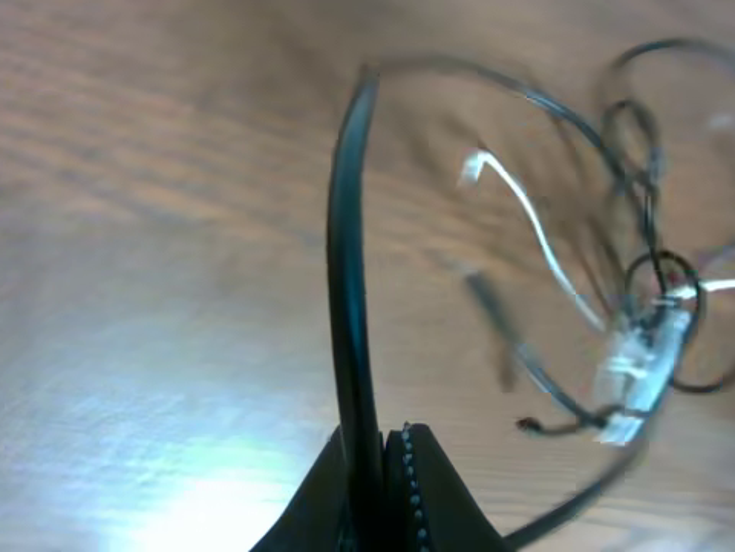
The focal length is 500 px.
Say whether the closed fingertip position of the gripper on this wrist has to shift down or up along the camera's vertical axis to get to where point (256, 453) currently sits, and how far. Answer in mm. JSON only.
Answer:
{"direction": "down", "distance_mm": 72}

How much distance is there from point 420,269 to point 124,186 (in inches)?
7.06

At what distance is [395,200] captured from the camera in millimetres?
318

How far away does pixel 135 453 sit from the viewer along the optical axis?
0.280 m

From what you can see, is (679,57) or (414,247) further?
(679,57)

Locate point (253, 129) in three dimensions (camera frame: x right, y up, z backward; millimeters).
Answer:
(-66, 85, -291)

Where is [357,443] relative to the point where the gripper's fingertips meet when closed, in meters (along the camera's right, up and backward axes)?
(-0.004, 0.008, 0.018)

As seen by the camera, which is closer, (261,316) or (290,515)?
(290,515)

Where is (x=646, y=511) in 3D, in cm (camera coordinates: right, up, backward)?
(22.4, -18.9, -38.8)

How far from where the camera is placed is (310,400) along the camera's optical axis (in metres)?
0.307

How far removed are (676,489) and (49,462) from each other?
17.66 inches

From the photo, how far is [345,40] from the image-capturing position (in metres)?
0.304

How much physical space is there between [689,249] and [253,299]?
343 mm

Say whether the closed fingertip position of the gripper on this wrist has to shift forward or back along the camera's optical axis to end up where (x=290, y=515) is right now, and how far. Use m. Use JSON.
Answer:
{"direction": "back", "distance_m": 0.033}

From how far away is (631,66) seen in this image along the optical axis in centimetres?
36.8

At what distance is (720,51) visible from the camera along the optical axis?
15.47 inches

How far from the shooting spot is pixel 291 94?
0.297 metres

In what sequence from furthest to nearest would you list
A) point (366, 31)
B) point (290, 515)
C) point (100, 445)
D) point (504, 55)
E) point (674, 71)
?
point (674, 71) → point (504, 55) → point (366, 31) → point (100, 445) → point (290, 515)

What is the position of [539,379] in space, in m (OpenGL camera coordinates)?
(0.124, -0.075, -0.354)

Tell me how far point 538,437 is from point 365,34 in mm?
299

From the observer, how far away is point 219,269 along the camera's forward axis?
289mm

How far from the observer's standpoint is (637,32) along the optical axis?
36.8 cm

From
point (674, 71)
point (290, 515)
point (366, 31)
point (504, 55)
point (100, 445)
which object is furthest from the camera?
point (674, 71)

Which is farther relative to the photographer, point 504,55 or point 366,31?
point 504,55

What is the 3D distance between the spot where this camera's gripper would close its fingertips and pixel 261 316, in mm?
212

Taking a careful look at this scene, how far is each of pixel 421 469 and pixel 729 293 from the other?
0.446m

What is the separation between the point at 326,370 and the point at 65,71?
0.712ft
